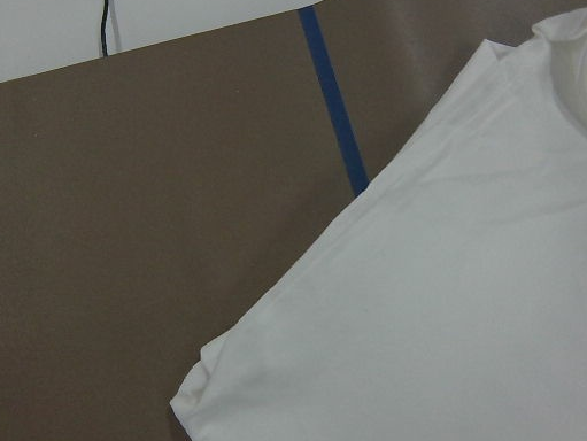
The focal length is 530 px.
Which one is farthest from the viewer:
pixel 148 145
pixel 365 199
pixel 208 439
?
pixel 148 145

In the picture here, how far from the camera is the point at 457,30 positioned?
330mm

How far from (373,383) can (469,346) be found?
0.05 meters

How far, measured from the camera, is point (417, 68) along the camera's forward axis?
32.4 cm

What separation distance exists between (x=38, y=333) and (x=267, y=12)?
0.976ft

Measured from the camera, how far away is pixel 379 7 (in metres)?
0.34

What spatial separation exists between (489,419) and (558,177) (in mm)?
137

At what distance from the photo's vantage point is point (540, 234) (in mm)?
291

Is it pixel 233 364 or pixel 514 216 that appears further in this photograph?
pixel 514 216

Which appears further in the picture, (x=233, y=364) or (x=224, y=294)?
(x=224, y=294)

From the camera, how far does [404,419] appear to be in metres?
0.27

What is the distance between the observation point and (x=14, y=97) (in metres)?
0.34

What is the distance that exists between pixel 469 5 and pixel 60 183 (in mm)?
277

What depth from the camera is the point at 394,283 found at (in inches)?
11.32

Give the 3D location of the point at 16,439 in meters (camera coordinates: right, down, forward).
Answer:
(-0.145, 0.115, 0.283)

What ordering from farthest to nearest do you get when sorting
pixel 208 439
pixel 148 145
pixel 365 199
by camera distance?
pixel 148 145, pixel 365 199, pixel 208 439

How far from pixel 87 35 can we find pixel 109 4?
0.03 metres

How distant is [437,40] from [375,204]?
11.8cm

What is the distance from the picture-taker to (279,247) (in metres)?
0.30

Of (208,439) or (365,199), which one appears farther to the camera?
(365,199)

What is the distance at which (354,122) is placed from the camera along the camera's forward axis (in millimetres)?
318

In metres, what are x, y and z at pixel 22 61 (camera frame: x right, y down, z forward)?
(-0.229, -0.134, 0.448)

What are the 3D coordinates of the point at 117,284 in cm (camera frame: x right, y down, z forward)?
(-9.9, 3.6, 30.2)
